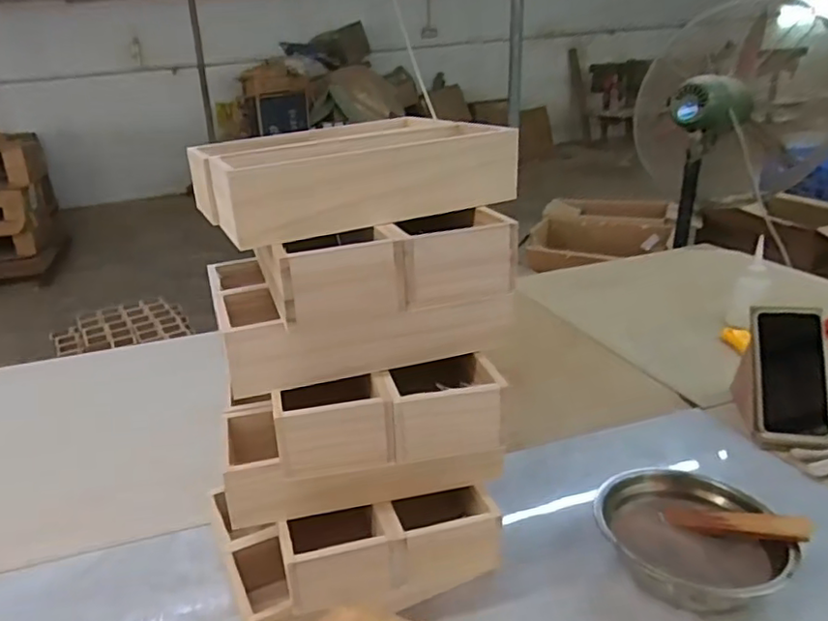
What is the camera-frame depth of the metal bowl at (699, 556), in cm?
61.7
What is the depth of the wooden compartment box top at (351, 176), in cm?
60.0
